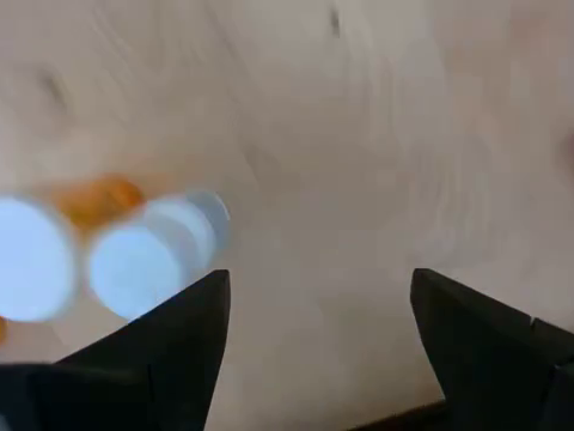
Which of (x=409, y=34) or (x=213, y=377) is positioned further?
(x=409, y=34)

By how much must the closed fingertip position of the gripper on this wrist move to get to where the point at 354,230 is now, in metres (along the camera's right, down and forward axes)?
(0.022, -0.012, 0.074)

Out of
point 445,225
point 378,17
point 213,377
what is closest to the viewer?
point 213,377

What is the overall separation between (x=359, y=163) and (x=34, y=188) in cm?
15.7

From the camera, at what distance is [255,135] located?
0.174 meters

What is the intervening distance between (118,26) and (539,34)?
0.574 feet

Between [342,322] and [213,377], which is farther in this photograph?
[342,322]

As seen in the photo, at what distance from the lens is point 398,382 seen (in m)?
0.203

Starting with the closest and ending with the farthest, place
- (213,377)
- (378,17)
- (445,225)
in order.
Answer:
(213,377), (378,17), (445,225)

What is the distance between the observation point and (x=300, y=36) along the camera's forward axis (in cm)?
16.2

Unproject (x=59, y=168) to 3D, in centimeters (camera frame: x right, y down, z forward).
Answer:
(-10.9, -2.3, 18.4)

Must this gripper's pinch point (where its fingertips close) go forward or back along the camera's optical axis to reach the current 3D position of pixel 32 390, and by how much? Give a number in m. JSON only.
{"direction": "back", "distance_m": 0.074}

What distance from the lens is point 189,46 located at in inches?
6.54

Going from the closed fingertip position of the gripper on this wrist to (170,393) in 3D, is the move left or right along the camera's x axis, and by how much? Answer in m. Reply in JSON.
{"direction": "left", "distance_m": 0.029}

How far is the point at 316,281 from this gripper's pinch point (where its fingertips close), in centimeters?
8.3

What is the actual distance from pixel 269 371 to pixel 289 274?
0.057 meters

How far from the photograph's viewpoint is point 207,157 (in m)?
0.178

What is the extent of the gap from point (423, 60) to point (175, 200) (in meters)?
0.118

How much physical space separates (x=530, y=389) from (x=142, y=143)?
6.64 inches

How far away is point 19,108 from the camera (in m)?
0.178

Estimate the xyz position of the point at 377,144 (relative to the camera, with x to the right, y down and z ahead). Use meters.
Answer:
(0.040, -0.031, 0.172)

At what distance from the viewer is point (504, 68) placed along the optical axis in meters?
0.161

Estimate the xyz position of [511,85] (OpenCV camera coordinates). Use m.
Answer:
(0.094, -0.054, 0.162)

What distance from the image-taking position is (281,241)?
0.187 m

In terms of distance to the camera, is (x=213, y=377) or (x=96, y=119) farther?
(x=96, y=119)

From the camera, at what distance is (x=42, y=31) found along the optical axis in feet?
0.552

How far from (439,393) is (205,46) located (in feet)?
0.676
